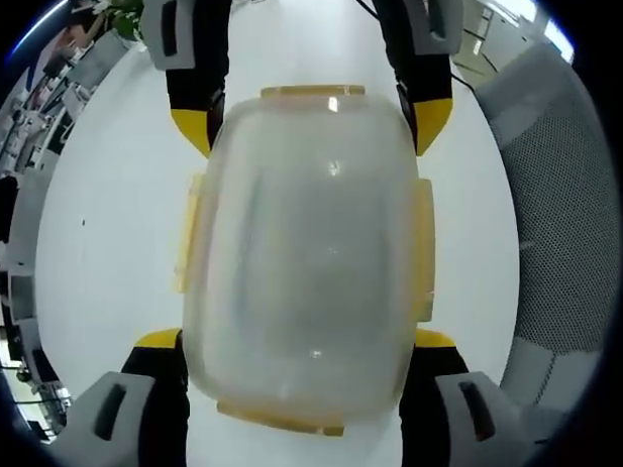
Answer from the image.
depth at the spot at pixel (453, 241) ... 14 centimetres.
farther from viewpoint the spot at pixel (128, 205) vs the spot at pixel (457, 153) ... The spot at pixel (128, 205).
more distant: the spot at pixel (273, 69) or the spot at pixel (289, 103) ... The spot at pixel (273, 69).
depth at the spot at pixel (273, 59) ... 21 centimetres.
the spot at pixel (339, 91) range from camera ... 13 centimetres.
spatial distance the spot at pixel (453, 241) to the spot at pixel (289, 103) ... 16 centimetres.
